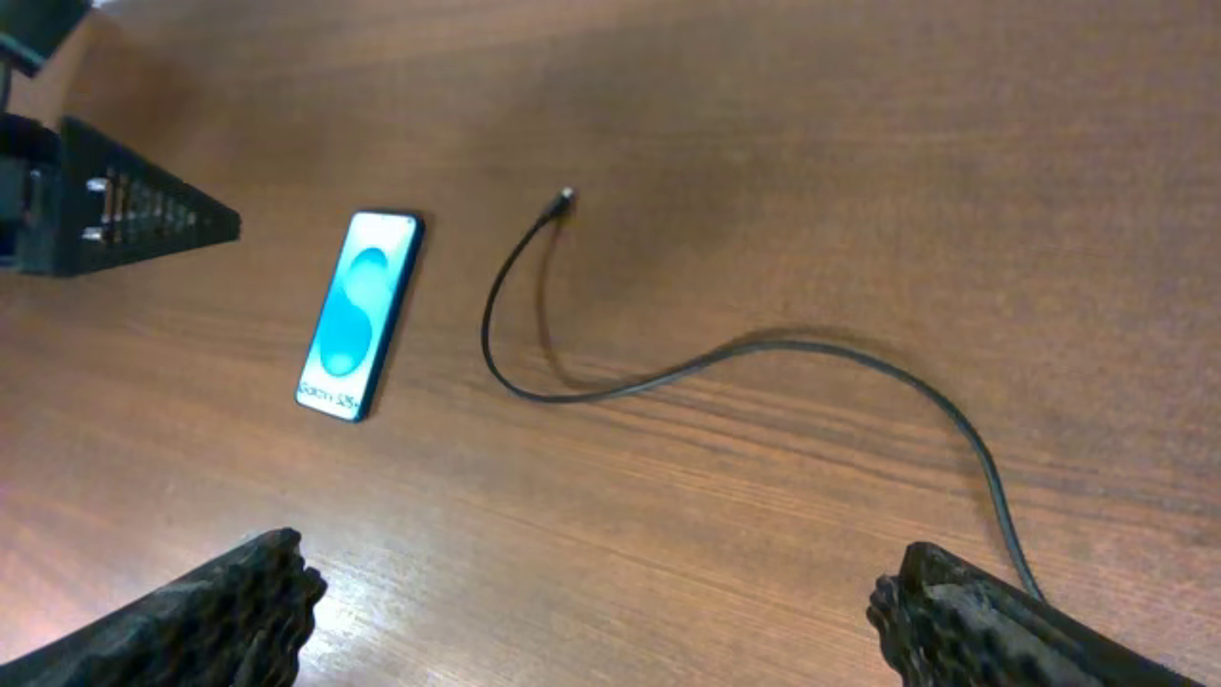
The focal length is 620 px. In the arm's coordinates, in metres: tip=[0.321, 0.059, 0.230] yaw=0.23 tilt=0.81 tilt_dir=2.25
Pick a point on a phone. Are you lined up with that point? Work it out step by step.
Phone: at (374, 266)
Going straight down, the gripper lands at: (808, 536)
Gap right in the picture ≈ -0.302 m
Gap up in the picture ≈ 0.193 m
Picture right, in the arm's axes = (cos(yaw), sin(yaw)) = (cos(0.23), sin(0.23)) = (0.974, 0.228)
Picture up, in the arm's axes = (-sin(yaw), cos(yaw)) = (-0.228, 0.974)
Move = gap right · picture right + gap up · picture up = -0.302 · (0.974, 0.228) + 0.193 · (-0.228, 0.974) = (-0.338, 0.119) m
Target = tip + move = (0.321, 0.059) + (-0.338, 0.119) = (-0.017, 0.178) m
Distance to move = √((-0.338)² + 0.119²) = 0.358 m
Lined up (within 0.02 m)? 0.358 ≥ 0.02, so no
